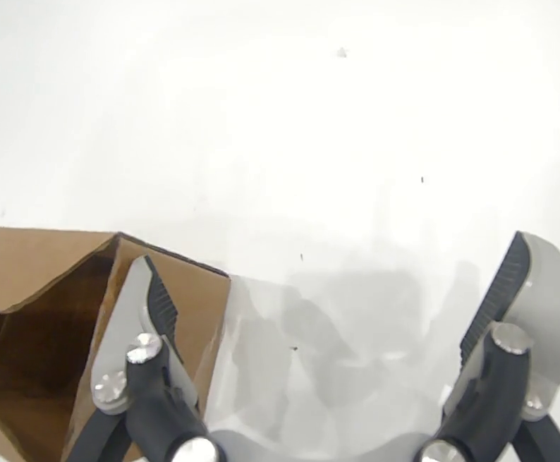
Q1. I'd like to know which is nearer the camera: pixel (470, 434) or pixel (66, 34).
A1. pixel (470, 434)

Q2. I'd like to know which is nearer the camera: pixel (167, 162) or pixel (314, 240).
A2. pixel (314, 240)

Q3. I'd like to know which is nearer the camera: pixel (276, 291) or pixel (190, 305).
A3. pixel (190, 305)

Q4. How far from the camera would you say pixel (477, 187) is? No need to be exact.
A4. 167 mm

